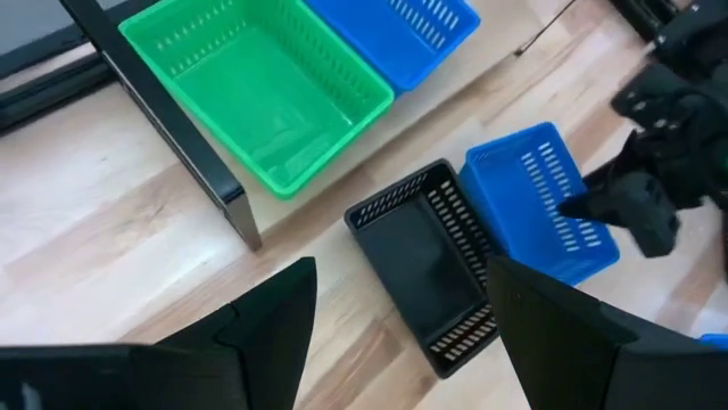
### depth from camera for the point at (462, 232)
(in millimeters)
368mm

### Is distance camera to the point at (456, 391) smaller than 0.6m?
yep

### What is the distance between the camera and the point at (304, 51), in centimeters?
29.8cm

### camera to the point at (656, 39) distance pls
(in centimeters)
52.2cm

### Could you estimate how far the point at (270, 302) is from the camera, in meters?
0.075m

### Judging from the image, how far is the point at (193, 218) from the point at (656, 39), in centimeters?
65.1cm

